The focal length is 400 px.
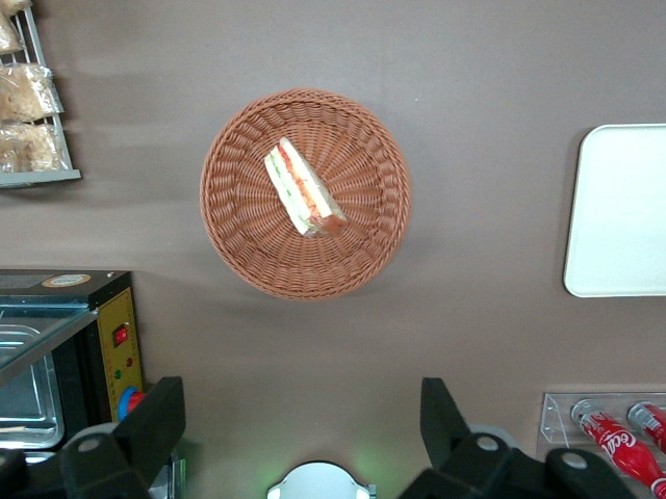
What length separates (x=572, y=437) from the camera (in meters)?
0.712

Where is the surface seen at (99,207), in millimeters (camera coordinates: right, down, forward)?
(-365, -73, 619)

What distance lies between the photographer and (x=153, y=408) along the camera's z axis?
12.4cm

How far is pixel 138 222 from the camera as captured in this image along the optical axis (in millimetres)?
625

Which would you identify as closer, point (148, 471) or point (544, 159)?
point (148, 471)

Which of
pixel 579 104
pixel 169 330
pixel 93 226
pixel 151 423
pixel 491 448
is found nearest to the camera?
pixel 491 448

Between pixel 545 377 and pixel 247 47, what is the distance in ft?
2.323

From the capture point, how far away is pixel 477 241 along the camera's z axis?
630mm

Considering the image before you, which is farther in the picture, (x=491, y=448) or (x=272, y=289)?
(x=272, y=289)

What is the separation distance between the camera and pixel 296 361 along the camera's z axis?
68.2 centimetres

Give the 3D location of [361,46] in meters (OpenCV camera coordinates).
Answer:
(0.036, -0.292, 0.561)

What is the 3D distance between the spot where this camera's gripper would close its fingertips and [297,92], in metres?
0.448

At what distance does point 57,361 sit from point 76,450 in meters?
0.540

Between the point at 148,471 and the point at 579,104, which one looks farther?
the point at 579,104

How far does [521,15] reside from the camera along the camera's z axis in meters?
0.550

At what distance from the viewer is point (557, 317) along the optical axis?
660 millimetres

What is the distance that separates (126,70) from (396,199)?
16.76 inches

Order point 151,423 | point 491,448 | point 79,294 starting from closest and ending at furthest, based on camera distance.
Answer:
point 491,448
point 151,423
point 79,294

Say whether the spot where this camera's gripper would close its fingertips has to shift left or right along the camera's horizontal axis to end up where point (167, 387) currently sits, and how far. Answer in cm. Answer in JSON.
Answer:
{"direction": "left", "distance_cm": 4.5}

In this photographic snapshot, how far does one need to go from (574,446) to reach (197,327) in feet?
2.284

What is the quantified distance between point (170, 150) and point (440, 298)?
1.565 ft

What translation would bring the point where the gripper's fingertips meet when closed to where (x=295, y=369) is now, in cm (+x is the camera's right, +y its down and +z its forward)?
(-5.7, 14.3, 52.3)

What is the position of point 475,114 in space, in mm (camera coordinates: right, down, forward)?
(202, -203, 583)

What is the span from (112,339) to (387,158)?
0.470 meters

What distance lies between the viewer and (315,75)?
1.873ft

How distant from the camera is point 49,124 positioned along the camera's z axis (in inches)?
22.20

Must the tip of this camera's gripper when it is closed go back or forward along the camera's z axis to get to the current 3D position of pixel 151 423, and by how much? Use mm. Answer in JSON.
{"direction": "back", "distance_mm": 43}
